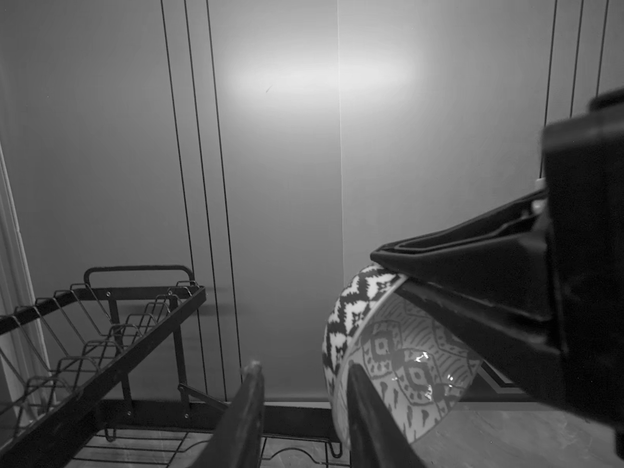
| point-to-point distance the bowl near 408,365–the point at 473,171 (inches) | 14.7 |
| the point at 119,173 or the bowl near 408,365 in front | bowl near 408,365 |
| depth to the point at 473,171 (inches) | 17.1 |
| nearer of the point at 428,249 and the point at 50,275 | point at 428,249 |
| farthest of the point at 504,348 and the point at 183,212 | point at 183,212 |
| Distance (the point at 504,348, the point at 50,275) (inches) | 27.3 |
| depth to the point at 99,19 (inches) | 16.1 |
